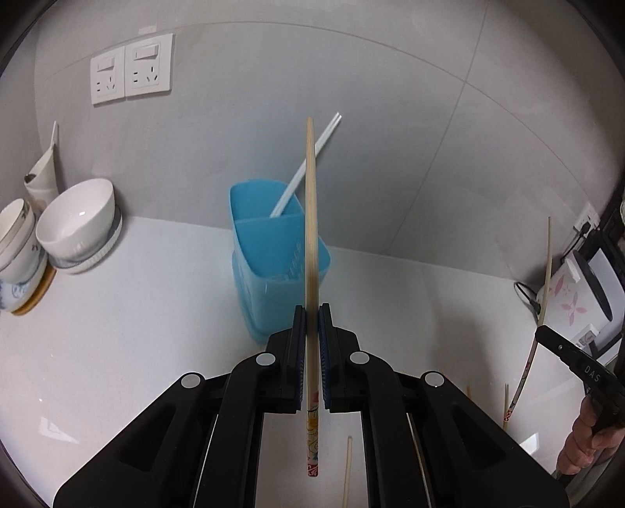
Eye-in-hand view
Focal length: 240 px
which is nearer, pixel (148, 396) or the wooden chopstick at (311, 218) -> The wooden chopstick at (311, 218)
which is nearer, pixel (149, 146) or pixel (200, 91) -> Pixel (200, 91)
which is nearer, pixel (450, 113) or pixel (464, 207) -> Pixel (450, 113)
